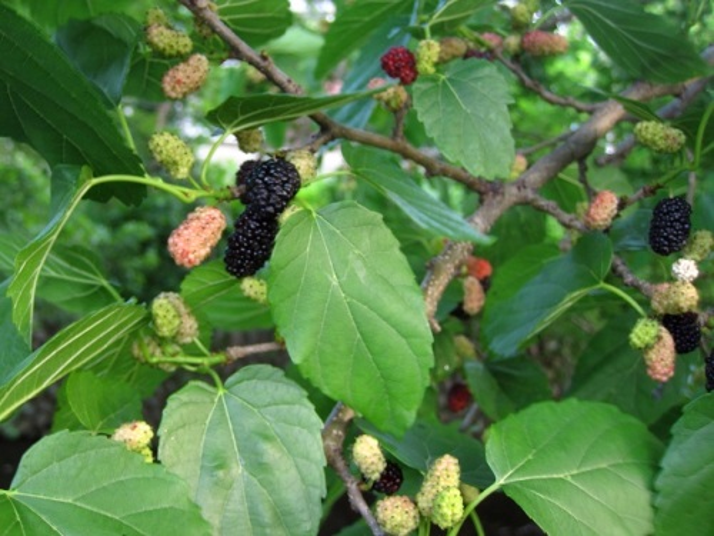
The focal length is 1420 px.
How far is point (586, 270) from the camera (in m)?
0.501
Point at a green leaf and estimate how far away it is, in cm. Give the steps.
Pixel: (352, 312)
Edges: (309, 212), (403, 429)
Size in pixels = sqrt((403 - 309)**2 + (429 - 212)**2) = 236 px
True size ~ 6.9 cm
Depth = focal length * true size / size in pixels = 1420 * 6.9 / 236 = 41.5 cm
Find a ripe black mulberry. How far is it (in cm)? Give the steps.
Pixel: (670, 226)
Edges: (661, 253), (677, 197)
Size in pixels = sqrt((677 - 661)**2 + (253 - 197)**2) = 58 px
True size ~ 1.9 cm
Depth = focal length * true size / size in pixels = 1420 * 1.9 / 58 = 46.5 cm
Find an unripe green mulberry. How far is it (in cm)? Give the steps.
Pixel: (437, 482)
Edges: (420, 510), (454, 458)
Size in pixels = sqrt((454 - 420)**2 + (510 - 458)**2) = 62 px
True size ~ 1.9 cm
Depth = focal length * true size / size in pixels = 1420 * 1.9 / 62 = 43.5 cm
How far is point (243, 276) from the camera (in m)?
0.452
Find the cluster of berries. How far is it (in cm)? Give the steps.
Pixel: (260, 213)
Edges: (239, 276), (277, 159)
Size in pixels = sqrt((277 - 239)**2 + (276 - 159)**2) = 123 px
True size ~ 3.7 cm
Depth = focal length * true size / size in pixels = 1420 * 3.7 / 123 = 42.7 cm
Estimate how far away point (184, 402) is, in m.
0.423
